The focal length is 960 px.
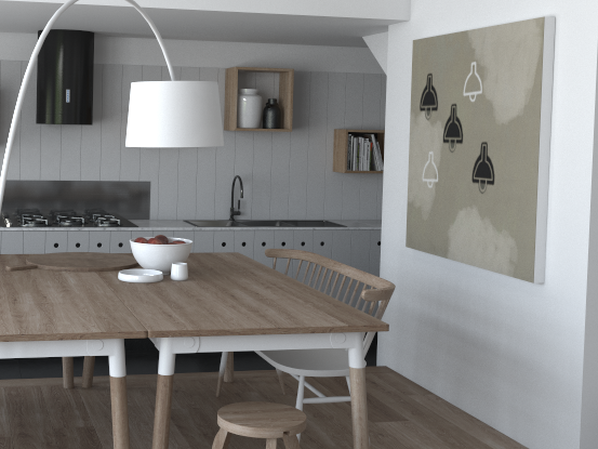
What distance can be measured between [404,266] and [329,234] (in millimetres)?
1381

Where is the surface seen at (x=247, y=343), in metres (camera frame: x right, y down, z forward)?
(-0.20, 0.44, 3.62)

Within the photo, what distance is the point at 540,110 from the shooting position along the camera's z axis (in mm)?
4521

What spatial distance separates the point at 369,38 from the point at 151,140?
10.1ft

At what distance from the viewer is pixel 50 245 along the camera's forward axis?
655cm

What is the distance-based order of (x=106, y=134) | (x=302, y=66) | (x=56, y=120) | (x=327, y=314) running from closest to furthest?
(x=327, y=314)
(x=56, y=120)
(x=106, y=134)
(x=302, y=66)

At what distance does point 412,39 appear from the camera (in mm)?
5825

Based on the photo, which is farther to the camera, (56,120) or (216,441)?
(56,120)

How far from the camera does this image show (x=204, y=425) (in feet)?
15.7

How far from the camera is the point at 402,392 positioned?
5621 millimetres

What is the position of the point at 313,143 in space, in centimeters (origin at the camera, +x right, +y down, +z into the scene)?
(11, -65, 774)

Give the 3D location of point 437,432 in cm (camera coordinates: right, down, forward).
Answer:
(67, 102, 492)

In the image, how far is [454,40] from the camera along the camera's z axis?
523 centimetres

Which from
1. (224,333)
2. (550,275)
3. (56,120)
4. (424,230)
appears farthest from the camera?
(56,120)

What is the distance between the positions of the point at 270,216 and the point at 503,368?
10.2ft

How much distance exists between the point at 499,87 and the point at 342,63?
10.1 feet

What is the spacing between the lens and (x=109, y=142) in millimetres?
7181

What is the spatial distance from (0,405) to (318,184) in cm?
359

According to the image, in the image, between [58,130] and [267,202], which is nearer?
[58,130]

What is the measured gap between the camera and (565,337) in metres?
4.48

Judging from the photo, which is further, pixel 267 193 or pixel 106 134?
pixel 267 193

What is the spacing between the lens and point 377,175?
7.97 m

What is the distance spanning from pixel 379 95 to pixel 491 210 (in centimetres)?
315
